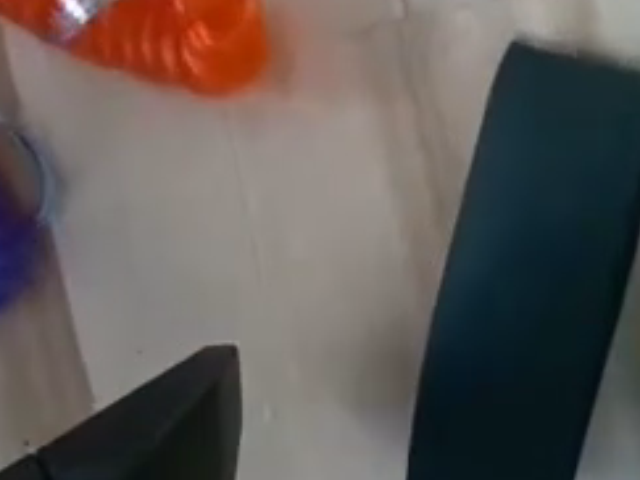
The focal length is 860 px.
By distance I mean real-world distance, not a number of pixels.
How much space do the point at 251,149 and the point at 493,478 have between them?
0.053 metres

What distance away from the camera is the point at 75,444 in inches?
3.13

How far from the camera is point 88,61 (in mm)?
113

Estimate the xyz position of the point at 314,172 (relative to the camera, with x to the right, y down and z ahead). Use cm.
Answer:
(-0.1, -0.9, 11.4)

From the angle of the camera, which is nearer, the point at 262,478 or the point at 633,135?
the point at 633,135

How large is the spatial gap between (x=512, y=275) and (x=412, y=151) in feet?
0.074

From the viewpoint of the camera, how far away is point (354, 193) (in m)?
0.113

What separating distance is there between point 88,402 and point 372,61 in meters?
0.063

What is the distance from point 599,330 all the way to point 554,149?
0.86 inches

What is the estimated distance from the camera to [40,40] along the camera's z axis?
12.0cm

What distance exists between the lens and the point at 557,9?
0.105m

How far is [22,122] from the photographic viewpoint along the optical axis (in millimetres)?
122

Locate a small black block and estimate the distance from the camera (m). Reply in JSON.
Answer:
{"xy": [538, 288], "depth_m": 0.098}

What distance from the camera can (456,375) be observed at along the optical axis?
0.101 meters

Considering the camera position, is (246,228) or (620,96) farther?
(246,228)

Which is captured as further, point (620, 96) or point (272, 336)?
point (272, 336)

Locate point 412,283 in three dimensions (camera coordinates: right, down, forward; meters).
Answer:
(0.012, 0.006, 0.113)

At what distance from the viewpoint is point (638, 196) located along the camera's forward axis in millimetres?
97
